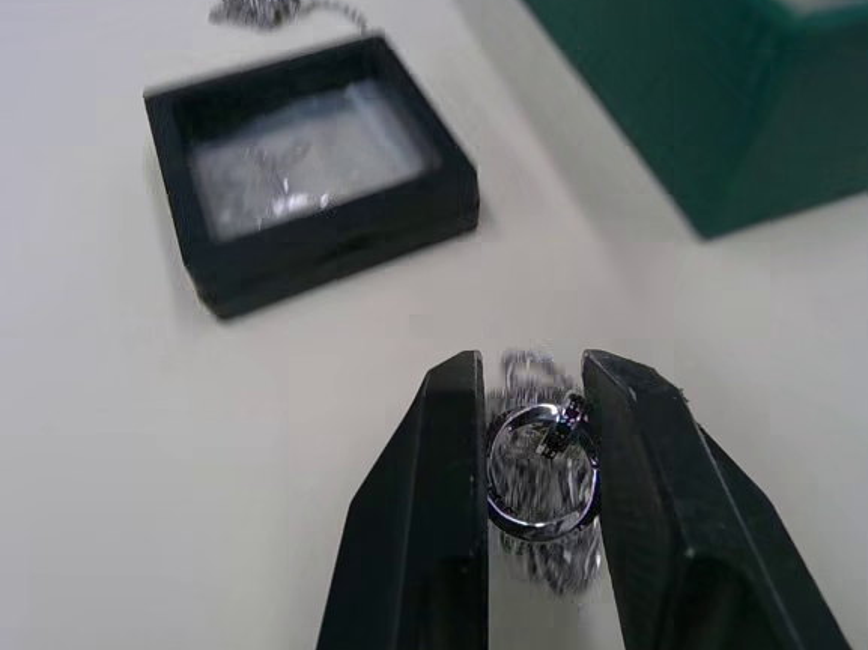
Judging by the image, how wide do you think the box @ (312, 167) is?
Answer:
67 millimetres
